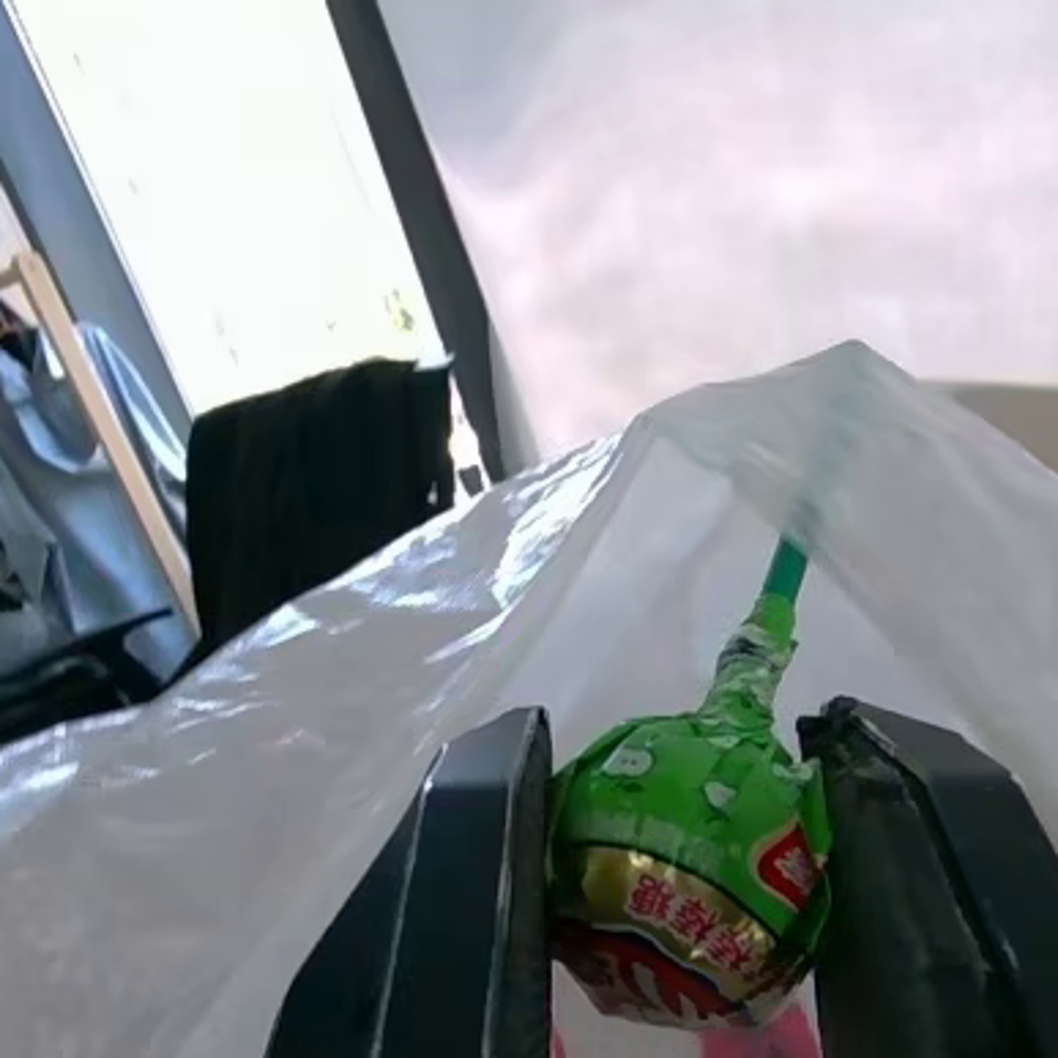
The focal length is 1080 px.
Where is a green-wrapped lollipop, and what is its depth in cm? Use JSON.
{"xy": [690, 876], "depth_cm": 7.9}
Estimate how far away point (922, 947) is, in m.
0.065
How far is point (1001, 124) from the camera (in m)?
0.713
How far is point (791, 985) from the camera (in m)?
0.083
